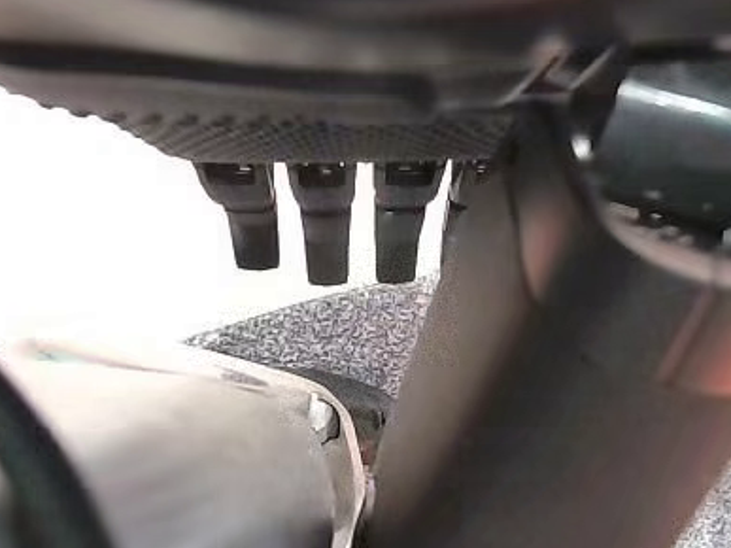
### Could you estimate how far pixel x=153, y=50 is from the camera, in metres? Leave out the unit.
0.063

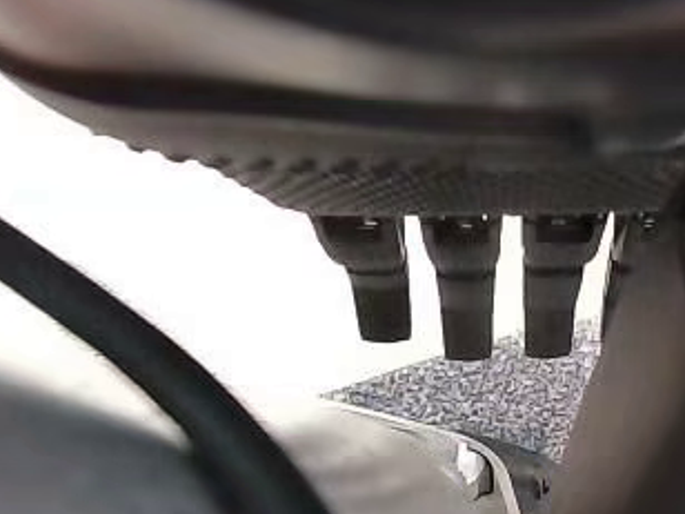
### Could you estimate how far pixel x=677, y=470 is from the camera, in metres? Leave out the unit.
0.062

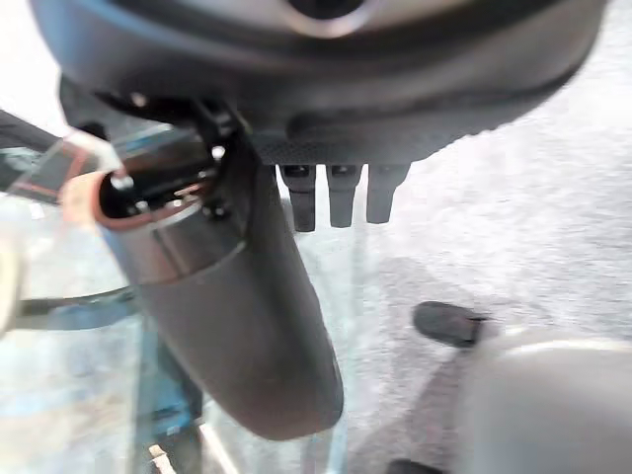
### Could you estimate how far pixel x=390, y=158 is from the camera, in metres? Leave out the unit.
0.072

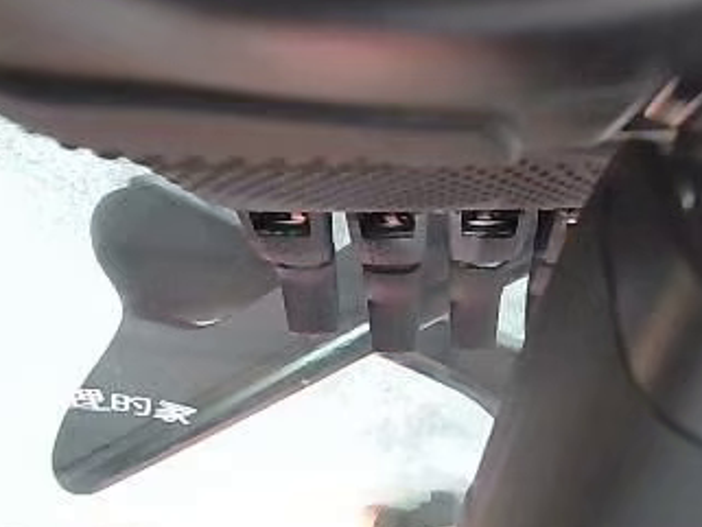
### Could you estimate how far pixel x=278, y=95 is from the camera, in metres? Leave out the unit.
0.058

